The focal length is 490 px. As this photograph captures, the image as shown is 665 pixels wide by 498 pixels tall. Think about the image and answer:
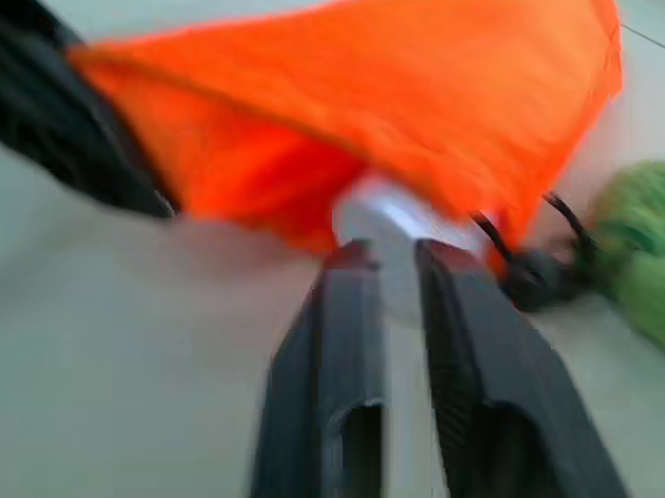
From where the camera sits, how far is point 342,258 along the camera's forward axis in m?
0.086

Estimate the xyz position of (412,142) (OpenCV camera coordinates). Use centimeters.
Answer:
(1.9, -2.6, 11.7)

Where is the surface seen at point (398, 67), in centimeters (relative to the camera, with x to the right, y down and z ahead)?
(1.8, -5.0, 13.2)

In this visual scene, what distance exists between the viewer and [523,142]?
13.6 centimetres

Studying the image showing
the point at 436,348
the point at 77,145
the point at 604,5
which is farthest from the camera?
the point at 604,5

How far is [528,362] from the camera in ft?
0.207

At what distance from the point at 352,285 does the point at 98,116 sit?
0.245 feet

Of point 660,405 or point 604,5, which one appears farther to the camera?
point 604,5

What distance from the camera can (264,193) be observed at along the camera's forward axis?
0.131m

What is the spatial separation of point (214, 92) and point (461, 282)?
0.246 ft

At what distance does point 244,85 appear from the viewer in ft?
0.383

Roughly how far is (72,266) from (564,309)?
0.141 metres

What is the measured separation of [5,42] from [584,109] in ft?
0.548

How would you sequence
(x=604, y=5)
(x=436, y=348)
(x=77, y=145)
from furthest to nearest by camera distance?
(x=604, y=5) > (x=77, y=145) > (x=436, y=348)

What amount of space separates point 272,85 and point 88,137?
1.72 inches

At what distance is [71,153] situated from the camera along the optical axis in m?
0.113

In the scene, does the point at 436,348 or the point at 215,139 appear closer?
the point at 436,348

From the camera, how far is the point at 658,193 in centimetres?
15.1

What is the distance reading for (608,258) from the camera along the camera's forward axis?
5.87 inches

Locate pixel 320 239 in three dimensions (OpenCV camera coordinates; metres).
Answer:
(-0.003, -0.003, 0.142)

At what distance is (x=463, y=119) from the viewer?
0.129 metres

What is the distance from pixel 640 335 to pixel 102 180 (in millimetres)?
147
